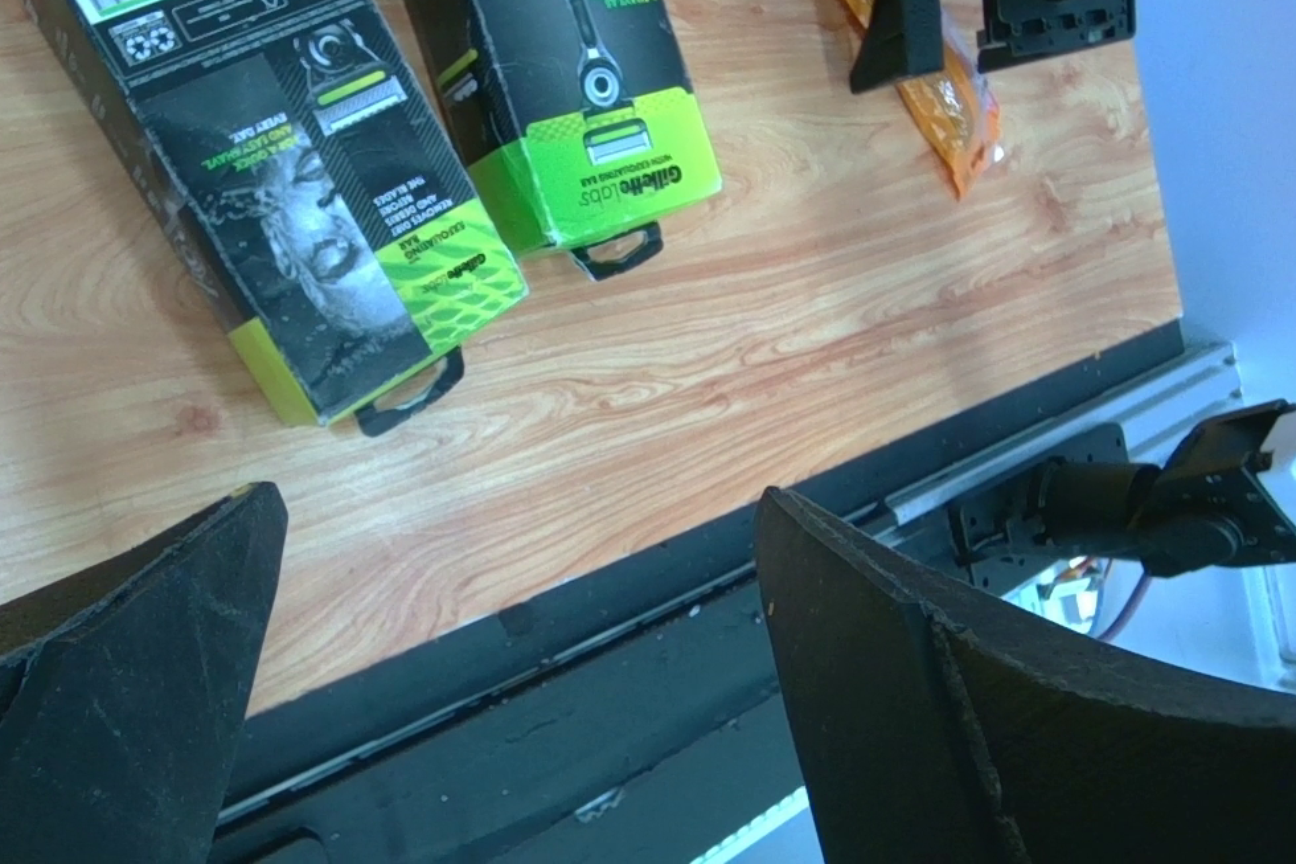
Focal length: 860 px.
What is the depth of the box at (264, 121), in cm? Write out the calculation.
True size ≈ 10.3 cm
Edges: (144, 195), (393, 44)
Size in pixels = √((393 − 144)² + (195 − 44)²) = 291 px
Depth = focal length × true size / size in pixels = 860 × 10.3 / 291 = 30.4 cm
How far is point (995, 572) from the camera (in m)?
0.545
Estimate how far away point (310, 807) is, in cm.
33.8
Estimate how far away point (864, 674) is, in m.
0.101
